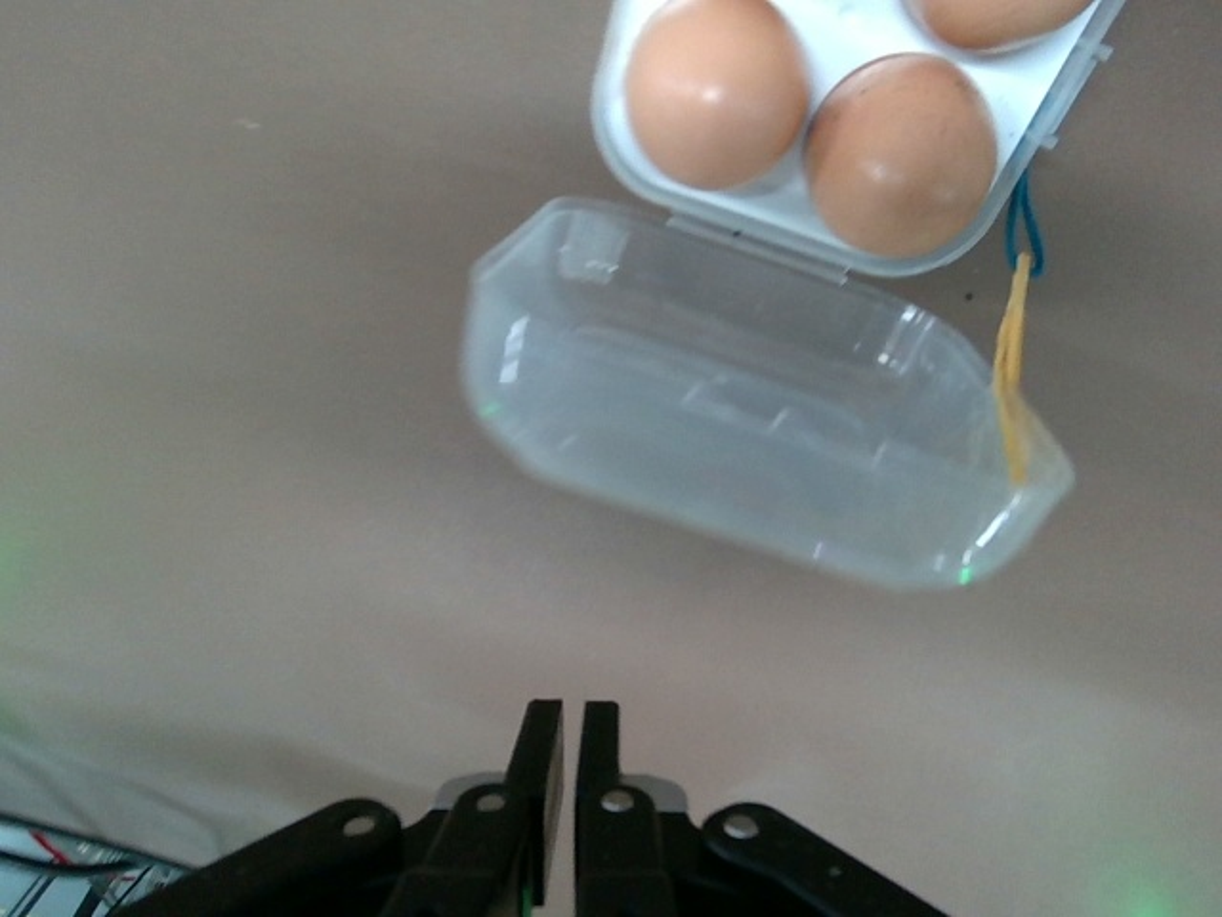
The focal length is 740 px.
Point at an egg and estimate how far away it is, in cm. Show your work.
Position in the image: (715, 81)
Opposite edges: (625, 94), (810, 94)
Span in the image = 810 - 625 = 185 px
Real span ≈ 4.1 cm
Distance = focal length · real span / span in the image = 740 · 4.1 / 185 = 16.4 cm
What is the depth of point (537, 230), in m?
0.232
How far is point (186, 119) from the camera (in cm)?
22.9
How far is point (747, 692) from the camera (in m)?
0.352
